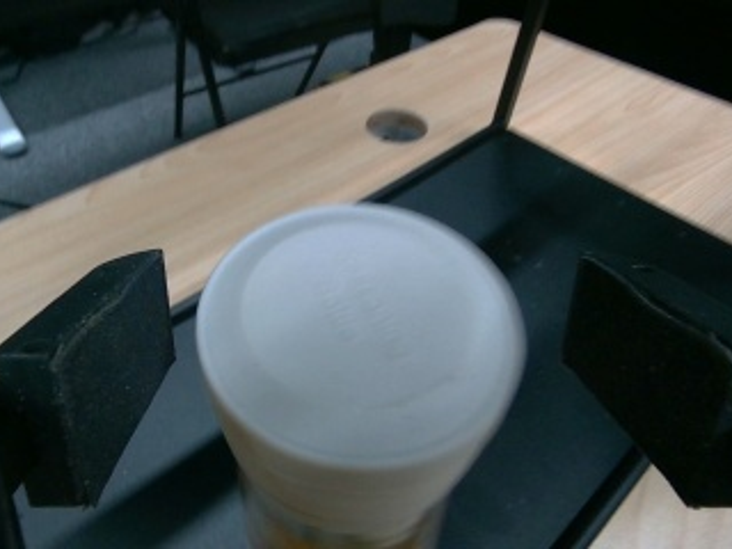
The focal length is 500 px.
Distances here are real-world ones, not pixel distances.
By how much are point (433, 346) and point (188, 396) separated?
172 millimetres

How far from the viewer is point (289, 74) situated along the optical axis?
1.619 m

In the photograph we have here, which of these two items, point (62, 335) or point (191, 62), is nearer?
point (62, 335)

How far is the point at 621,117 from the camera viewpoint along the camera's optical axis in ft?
1.420

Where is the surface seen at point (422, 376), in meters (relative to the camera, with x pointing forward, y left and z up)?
(0.078, -0.009, -0.016)

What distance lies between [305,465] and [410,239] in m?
0.048

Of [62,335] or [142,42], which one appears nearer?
[62,335]

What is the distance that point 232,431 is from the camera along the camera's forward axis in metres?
0.077

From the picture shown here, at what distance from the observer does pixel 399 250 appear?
96 millimetres

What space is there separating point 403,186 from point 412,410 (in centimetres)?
26.7

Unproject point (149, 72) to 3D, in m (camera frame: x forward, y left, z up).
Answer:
(1.690, 0.767, 0.718)

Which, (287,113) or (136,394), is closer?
(136,394)

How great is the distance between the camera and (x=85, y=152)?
136.8cm

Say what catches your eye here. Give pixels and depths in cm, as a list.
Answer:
- jar (360, 344): 8.1 cm

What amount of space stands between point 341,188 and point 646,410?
0.934ft

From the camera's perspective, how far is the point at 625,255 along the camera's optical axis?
30.2cm

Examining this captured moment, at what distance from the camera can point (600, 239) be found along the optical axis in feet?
1.015

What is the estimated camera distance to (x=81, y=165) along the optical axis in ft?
4.347
